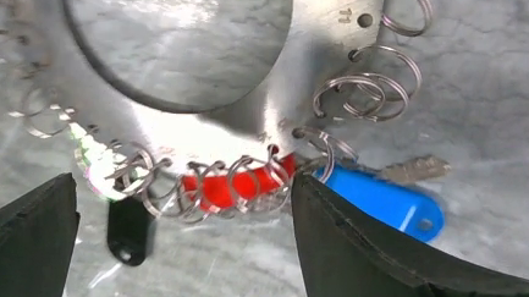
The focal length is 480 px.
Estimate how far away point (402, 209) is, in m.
0.171
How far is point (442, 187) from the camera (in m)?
0.168
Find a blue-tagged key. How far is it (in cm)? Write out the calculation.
Pixel: (408, 210)
Endpoints: (333, 174), (442, 226)
Size in pixels = sqrt((442 - 333)^2 + (226 - 174)^2) = 121 px
Actual size: about 4.3 cm
Distance = focal length * actual size / size in pixels = 480 * 4.3 / 121 = 17.1 cm
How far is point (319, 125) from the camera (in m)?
0.172
